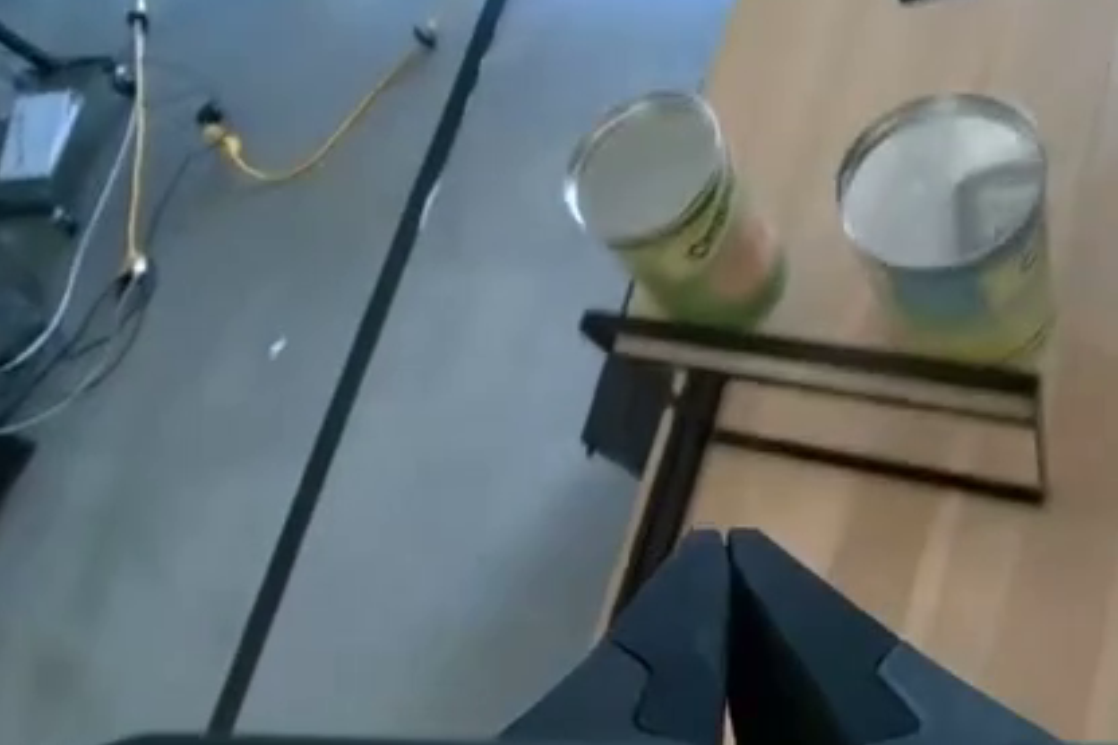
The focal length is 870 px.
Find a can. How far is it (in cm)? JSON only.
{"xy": [657, 192], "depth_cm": 34.1}
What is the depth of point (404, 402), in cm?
184.5
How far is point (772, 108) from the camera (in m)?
0.45
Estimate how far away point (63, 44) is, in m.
3.00
